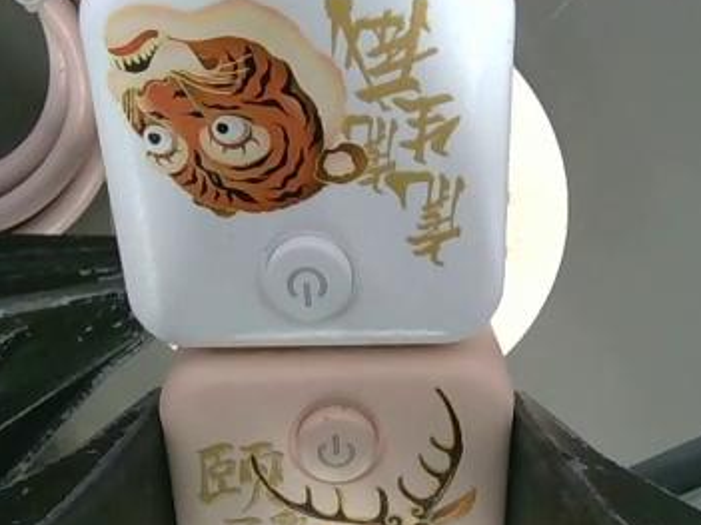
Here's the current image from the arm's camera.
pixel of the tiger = 294,144
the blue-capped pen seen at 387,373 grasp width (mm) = No blue-capped pen visible.
